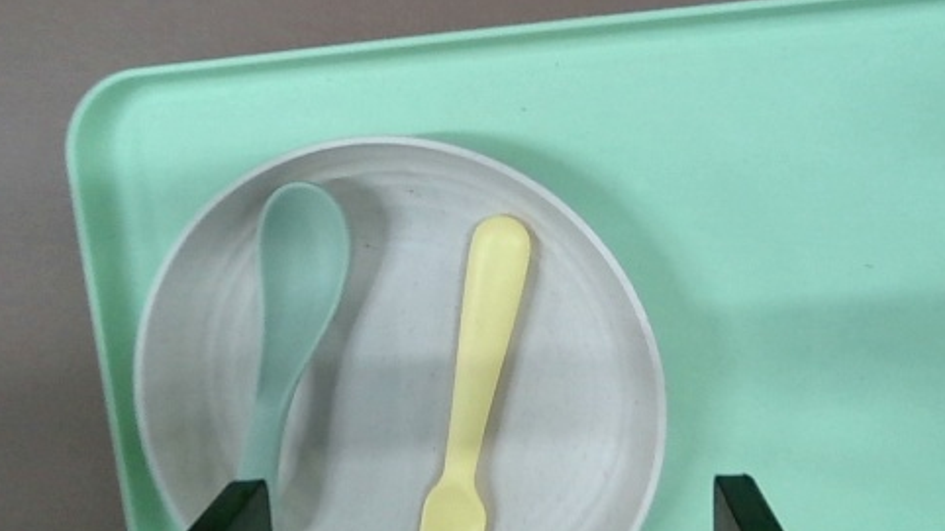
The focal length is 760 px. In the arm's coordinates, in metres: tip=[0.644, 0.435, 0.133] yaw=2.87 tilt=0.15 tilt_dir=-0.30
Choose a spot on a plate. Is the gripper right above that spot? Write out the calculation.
Plate: pixel (575, 435)
Spot straight below the gripper: (561, 334)
Error right in the picture ~ 0.005 m
Error up in the picture ~ -0.040 m
Picture right, in the arm's axes = (cos(yaw), sin(yaw)) = (cos(2.87), sin(2.87)) = (-0.963, 0.268)
Picture up, in the arm's axes = (-sin(yaw), cos(yaw)) = (-0.268, -0.963)
Move = error right * picture right + error up * picture up = 0.005 * (-0.963, 0.268) + (-0.040) * (-0.268, -0.963) = (0.006, 0.040) m
Target = tip + move = (0.644, 0.435) + (0.006, 0.040) = (0.650, 0.475) m
Length of the move = sqrt(0.006**2 + 0.040**2) = 0.040 m
Lined up (within 0.02 m)? 0.040 >= 0.02, so no
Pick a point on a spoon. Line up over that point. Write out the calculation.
Spoon: pixel (306, 245)
Spot straight below the gripper: (561, 334)
Error right in the picture ~ -0.093 m
Error up in the picture ~ 0.035 m
Picture right, in the arm's axes = (cos(yaw), sin(yaw)) = (cos(2.87), sin(2.87)) = (-0.963, 0.268)
Picture up, in the arm's axes = (-sin(yaw), cos(yaw)) = (-0.268, -0.963)
Move = error right * picture right + error up * picture up = -0.093 * (-0.963, 0.268) + 0.035 * (-0.268, -0.963) = (0.080, -0.059) m
Target = tip + move = (0.644, 0.435) + (0.080, -0.059) = (0.724, 0.376) m
Length of the move = sqrt(0.080**2 + (-0.059)**2) = 0.099 m
Lined up to begin with (within 0.02 m)? 0.099 >= 0.02, so no
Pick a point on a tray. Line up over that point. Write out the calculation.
Tray: pixel (849, 193)
Spot straight below the gripper: (561, 334)
Error right in the picture ~ 0.104 m
Error up in the picture ~ 0.054 m
Picture right, in the arm's axes = (cos(yaw), sin(yaw)) = (cos(2.87), sin(2.87)) = (-0.963, 0.268)
Picture up, in the arm's axes = (-sin(yaw), cos(yaw)) = (-0.268, -0.963)
Move = error right * picture right + error up * picture up = 0.104 * (-0.963, 0.268) + 0.054 * (-0.268, -0.963) = (-0.115, -0.024) m
Target = tip + move = (0.644, 0.435) + (-0.115, -0.024) = (0.529, 0.411) m
Length of the move = sqrt((-0.115)**2 + (-0.024)**2) = 0.117 m
Lined up to begin with (within 0.02 m)? 0.117 >= 0.02, so no
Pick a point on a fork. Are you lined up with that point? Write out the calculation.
Fork: pixel (453, 514)
Spot straight below the gripper: (561, 334)
Error right in the picture ~ -0.043 m
Error up in the picture ~ -0.071 m
Picture right, in the arm's axes = (cos(yaw), sin(yaw)) = (cos(2.87), sin(2.87)) = (-0.963, 0.268)
Picture up, in the arm's axes = (-sin(yaw), cos(yaw)) = (-0.268, -0.963)
Move = error right * picture right + error up * picture up = -0.043 * (-0.963, 0.268) + (-0.071) * (-0.268, -0.963) = (0.060, 0.057) m
Target = tip + move = (0.644, 0.435) + (0.060, 0.057) = (0.704, 0.492) m
Length of the move = sqrt(0.060**2 + 0.057**2) = 0.083 m
Lined up (within 0.02 m)? 0.083 >= 0.02, so no
